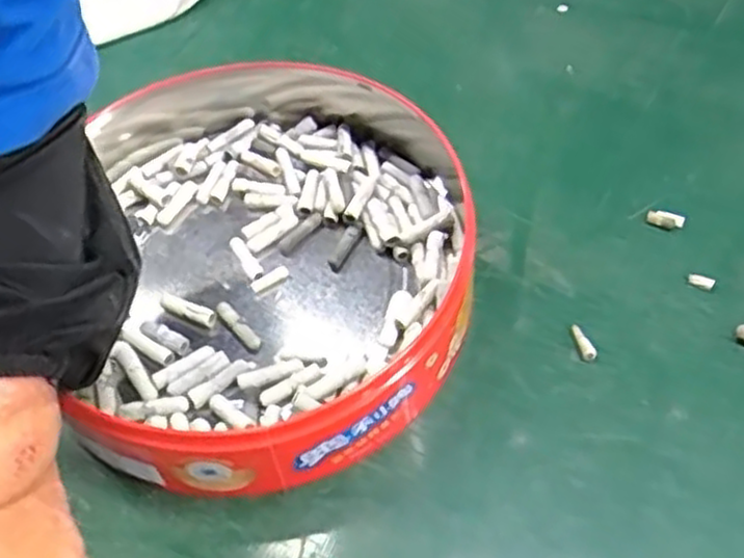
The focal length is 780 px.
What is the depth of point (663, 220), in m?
0.463
